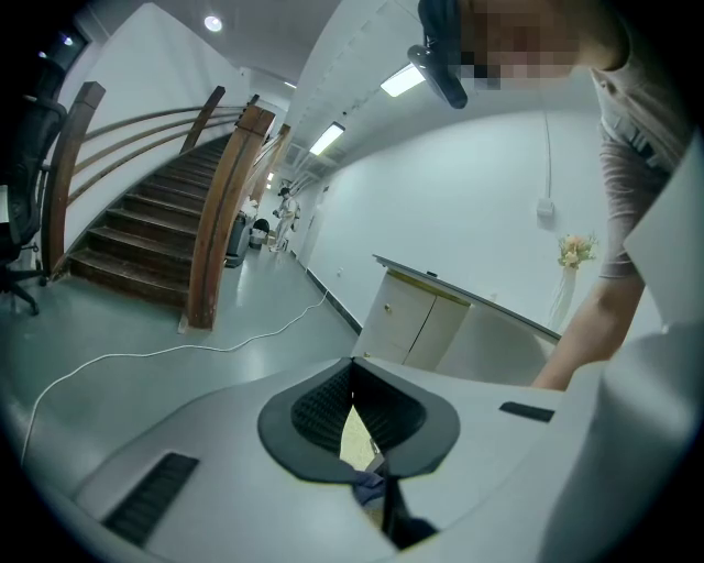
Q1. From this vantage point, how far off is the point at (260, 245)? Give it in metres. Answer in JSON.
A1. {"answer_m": 3.38}

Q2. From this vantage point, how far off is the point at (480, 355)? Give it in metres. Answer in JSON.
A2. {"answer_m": 0.64}

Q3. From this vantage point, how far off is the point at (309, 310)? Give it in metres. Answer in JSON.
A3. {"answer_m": 1.64}

